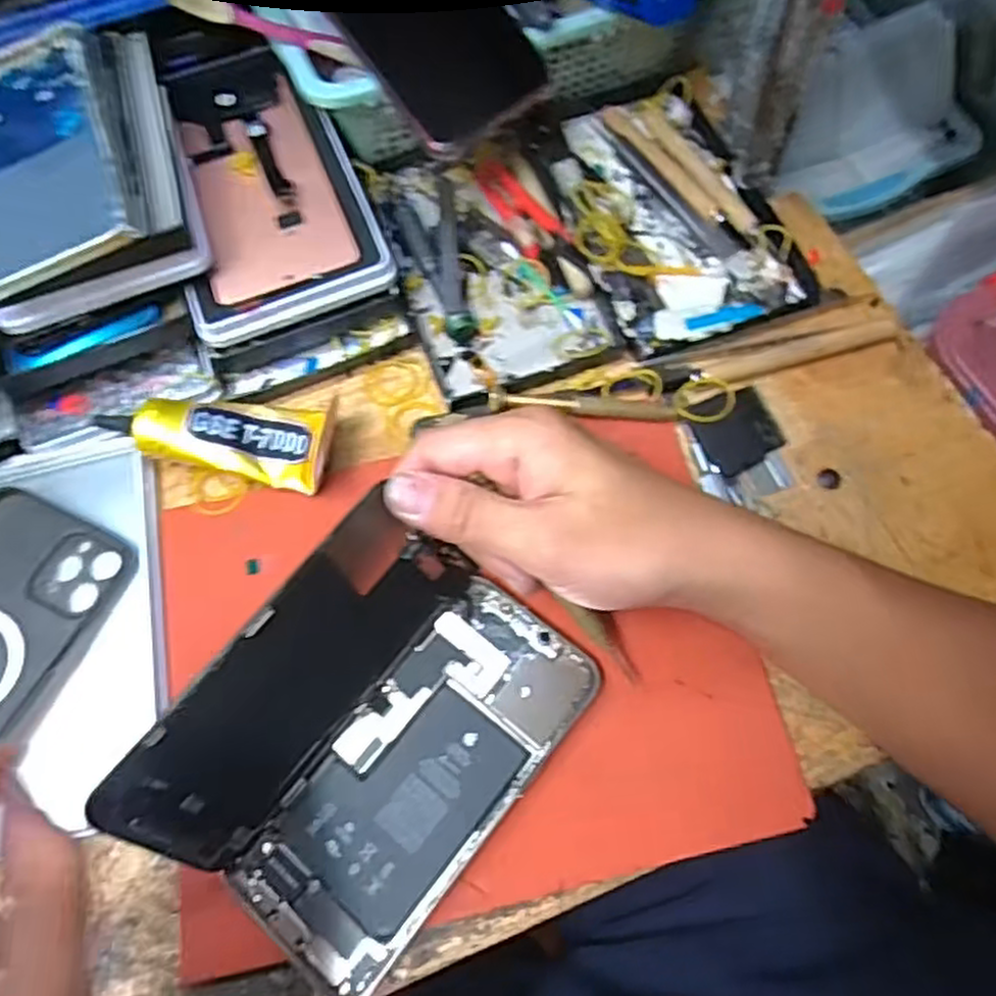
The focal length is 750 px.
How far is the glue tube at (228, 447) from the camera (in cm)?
36.4
